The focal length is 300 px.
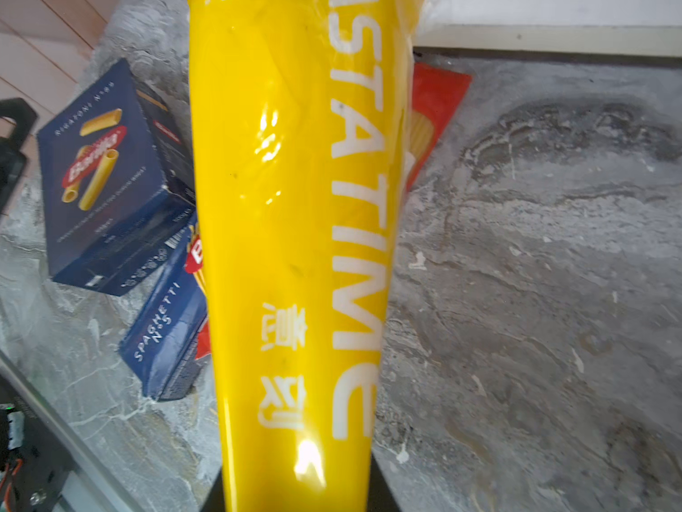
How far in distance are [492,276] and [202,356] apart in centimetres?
22.6

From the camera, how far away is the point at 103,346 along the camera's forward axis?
11.14 inches

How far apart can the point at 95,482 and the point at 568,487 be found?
364 mm

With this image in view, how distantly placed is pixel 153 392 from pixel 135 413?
7.1 centimetres

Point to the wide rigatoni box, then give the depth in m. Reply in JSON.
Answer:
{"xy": [103, 177], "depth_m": 0.245}

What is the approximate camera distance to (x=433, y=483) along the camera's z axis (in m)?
0.201

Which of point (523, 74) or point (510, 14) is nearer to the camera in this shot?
point (510, 14)

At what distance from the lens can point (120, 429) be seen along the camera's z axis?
25.5 cm

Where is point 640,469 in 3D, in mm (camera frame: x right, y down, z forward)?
(153, 104, 187)

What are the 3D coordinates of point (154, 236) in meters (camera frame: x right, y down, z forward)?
(-0.174, -0.017, 0.256)

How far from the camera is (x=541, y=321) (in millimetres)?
213

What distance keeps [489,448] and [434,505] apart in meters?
0.047

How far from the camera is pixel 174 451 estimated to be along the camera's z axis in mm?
239

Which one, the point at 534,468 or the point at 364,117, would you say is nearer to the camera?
the point at 364,117

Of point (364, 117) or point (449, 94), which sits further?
point (449, 94)

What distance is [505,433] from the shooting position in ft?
0.660

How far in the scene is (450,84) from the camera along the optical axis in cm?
24.7

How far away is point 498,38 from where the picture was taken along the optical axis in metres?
0.204
